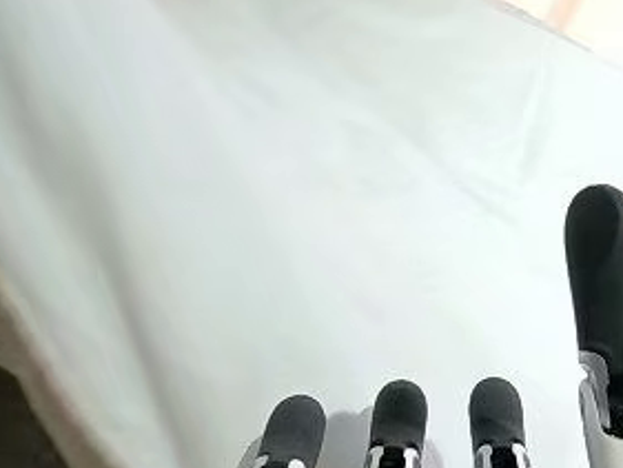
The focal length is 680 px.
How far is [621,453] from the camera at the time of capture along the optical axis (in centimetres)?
9.9

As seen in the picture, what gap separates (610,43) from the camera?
2772mm

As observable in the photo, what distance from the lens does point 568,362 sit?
1.150 ft

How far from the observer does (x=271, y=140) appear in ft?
1.484

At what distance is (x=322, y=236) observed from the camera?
0.383 m

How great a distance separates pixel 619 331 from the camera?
102mm

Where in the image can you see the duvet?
[253,136]

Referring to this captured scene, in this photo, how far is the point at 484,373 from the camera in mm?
326

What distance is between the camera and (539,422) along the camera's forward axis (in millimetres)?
311
